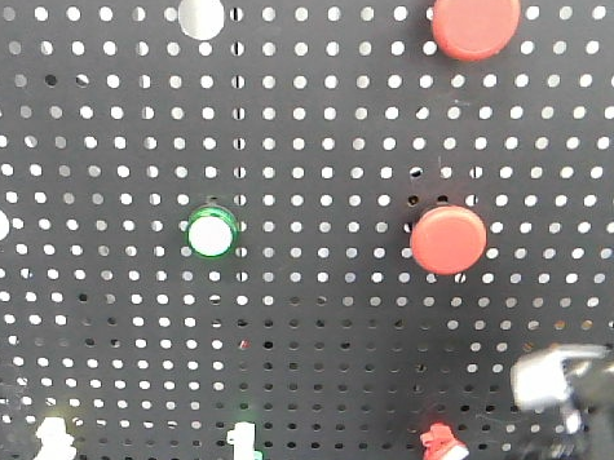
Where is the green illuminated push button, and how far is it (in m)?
(212, 231), 0.346 m
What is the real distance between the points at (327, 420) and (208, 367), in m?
0.086
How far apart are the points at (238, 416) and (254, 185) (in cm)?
15.7
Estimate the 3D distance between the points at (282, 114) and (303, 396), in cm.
17.8
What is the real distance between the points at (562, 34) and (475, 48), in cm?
5.4
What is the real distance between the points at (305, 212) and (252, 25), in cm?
10.1
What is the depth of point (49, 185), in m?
0.350
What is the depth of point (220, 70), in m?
0.321
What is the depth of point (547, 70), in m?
0.318
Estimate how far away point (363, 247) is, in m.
0.361
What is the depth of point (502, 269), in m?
0.367
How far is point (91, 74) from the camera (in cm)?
32.4
